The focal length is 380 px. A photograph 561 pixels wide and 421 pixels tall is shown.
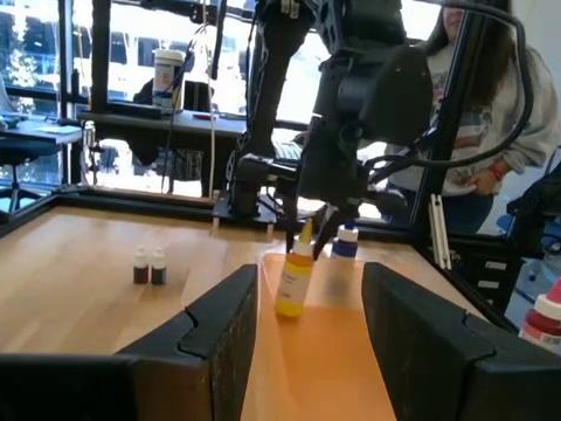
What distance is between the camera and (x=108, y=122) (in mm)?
1007

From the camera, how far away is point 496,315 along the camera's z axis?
0.542 meters

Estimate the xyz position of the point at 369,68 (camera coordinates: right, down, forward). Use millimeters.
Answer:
(76, -121, 324)

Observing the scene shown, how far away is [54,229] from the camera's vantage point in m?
0.606

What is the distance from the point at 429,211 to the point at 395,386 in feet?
2.398

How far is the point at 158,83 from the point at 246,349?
141.8 cm

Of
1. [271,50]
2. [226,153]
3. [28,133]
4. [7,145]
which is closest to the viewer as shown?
[271,50]

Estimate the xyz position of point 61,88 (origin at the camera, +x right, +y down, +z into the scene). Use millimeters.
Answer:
(-1843, -1027, 3104)

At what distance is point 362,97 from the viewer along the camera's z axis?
0.318m

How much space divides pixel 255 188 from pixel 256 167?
0.335 metres

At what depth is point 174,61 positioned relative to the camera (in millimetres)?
1347

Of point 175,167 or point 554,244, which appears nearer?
point 175,167

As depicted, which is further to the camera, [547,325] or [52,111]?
[52,111]

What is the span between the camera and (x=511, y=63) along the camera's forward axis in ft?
3.826

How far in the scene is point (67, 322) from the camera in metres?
0.386

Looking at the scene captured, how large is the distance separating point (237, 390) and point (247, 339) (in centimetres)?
1.2

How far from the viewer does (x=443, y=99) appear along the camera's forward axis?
736 mm

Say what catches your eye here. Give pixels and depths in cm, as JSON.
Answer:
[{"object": "person", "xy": [486, 94], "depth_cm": 120.3}]
